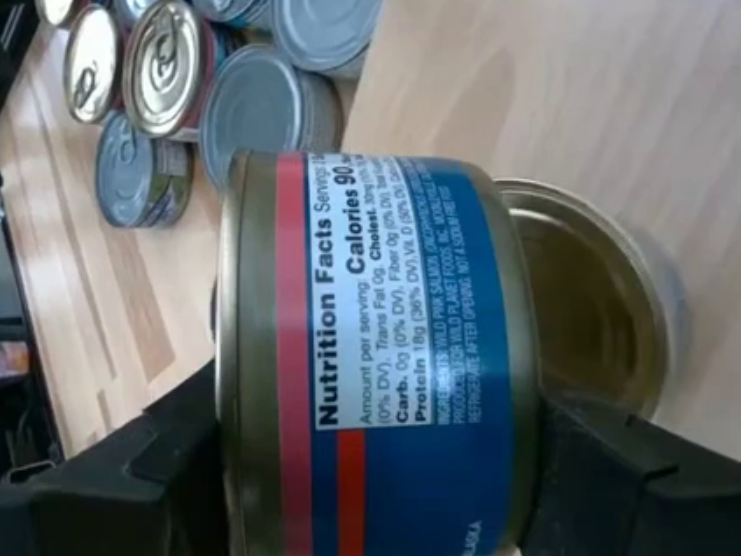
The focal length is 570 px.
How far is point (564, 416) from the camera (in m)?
0.076
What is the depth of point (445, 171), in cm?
9.4
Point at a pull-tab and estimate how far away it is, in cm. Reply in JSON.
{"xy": [223, 0], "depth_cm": 33.6}
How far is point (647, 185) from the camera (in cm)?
17.0
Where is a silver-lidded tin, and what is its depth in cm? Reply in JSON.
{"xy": [144, 167], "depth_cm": 39.3}
